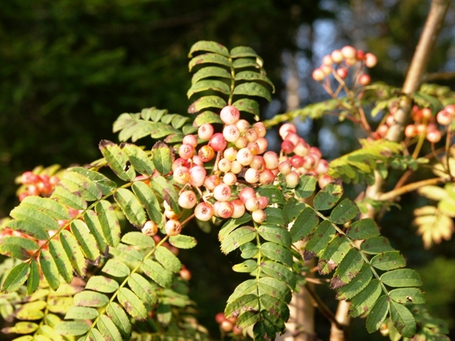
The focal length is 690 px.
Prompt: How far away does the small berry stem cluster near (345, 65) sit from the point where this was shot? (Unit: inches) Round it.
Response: Looks like 20 in.

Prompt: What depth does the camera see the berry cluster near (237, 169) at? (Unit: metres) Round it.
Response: Maybe 0.32 m.

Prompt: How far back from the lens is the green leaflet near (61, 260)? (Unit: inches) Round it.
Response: Roughly 12 in from the viewpoint.

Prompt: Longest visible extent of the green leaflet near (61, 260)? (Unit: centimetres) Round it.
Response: Probably 2 cm.

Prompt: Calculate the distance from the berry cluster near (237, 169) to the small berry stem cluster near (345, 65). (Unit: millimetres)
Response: Close to 223 mm.

